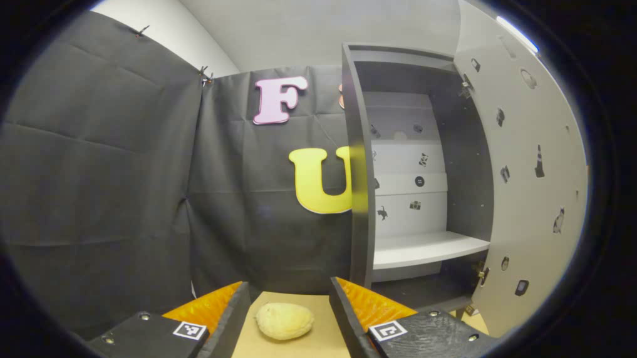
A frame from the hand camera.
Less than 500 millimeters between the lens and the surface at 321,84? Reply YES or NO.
NO

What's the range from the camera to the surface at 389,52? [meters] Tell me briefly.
The estimated depth of the surface at 389,52 from the camera is 0.477 meters.

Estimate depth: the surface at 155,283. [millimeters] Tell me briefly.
The surface at 155,283 has a depth from the camera of 481 millimeters.

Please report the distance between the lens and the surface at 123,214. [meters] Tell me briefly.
The range from the camera to the surface at 123,214 is 0.428 meters.

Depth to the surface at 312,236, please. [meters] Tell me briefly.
The surface at 312,236 lies at roughly 0.797 meters from the camera.

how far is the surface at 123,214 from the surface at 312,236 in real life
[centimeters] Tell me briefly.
A string stretched from the surface at 312,236 to the surface at 123,214 would measure 74.7 centimeters.

